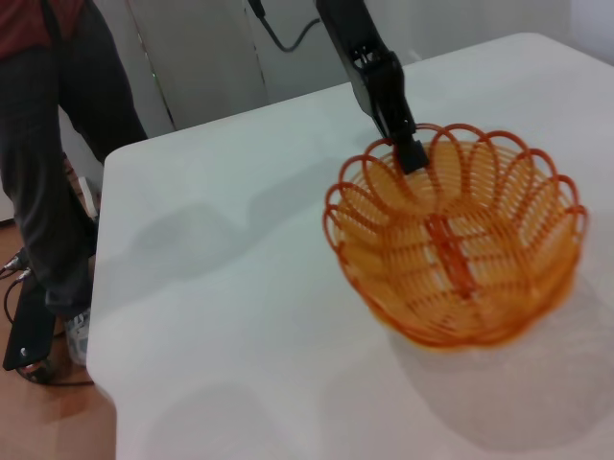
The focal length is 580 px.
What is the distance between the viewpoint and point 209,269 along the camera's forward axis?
1.661 feet

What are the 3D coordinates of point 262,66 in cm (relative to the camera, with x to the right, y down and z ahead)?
(-15.9, -51.6, 181.4)

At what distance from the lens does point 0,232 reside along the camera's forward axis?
2.08m

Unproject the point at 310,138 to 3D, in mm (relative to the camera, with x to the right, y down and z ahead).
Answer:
(-4, -109, 674)

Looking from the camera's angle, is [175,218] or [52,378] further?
[52,378]

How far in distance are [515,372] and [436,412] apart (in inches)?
2.34

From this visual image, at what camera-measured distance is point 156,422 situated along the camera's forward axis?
386 millimetres

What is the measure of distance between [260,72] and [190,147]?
3.903 feet

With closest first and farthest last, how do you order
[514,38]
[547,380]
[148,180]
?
[547,380]
[148,180]
[514,38]

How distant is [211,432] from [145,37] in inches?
63.28

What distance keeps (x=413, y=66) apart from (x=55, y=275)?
104.6 centimetres

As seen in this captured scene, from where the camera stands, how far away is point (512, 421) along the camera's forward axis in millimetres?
345

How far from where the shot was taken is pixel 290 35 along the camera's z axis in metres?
1.75

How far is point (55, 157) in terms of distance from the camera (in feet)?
4.18

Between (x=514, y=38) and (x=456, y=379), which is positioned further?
(x=514, y=38)

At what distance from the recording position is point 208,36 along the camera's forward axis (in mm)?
1750

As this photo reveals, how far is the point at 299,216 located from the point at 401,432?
25.1 centimetres

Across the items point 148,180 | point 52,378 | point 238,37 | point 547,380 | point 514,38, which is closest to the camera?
point 547,380

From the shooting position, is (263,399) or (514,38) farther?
(514,38)

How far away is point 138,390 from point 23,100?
955 mm

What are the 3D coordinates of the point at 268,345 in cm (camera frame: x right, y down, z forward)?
(-3.3, 8.3, 42.4)

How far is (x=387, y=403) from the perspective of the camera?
0.37 meters

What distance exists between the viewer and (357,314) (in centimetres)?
43.5
